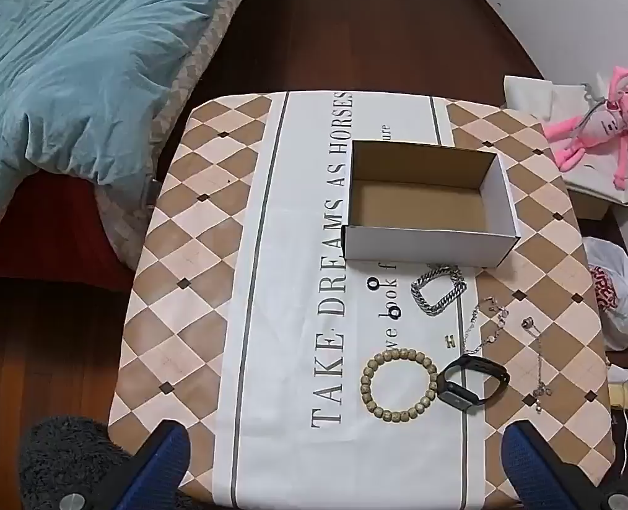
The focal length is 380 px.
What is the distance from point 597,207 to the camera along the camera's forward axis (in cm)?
80.6

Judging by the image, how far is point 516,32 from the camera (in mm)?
1309

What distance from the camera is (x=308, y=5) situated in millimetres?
1630

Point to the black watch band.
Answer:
(472, 382)

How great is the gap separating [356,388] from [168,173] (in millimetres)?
382

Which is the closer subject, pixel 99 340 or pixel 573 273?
pixel 573 273

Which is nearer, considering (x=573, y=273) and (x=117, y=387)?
(x=117, y=387)

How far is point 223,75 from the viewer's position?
1336 millimetres

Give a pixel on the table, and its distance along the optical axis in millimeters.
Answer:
(192, 275), 420 millimeters

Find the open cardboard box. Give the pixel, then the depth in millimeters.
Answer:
(427, 200), 447 millimeters

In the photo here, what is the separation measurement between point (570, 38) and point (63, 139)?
141.7cm

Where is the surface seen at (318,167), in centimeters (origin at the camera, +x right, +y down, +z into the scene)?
(0.5, -11.4, 48.4)

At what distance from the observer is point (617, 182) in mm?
743

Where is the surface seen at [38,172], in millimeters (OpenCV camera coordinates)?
(-426, -144, 467)

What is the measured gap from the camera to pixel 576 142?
0.81m

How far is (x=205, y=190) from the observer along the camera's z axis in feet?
1.57

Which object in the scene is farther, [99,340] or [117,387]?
[99,340]

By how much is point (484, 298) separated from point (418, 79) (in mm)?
1139

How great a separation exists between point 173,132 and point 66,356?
65.3 centimetres

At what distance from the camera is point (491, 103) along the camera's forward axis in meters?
1.20
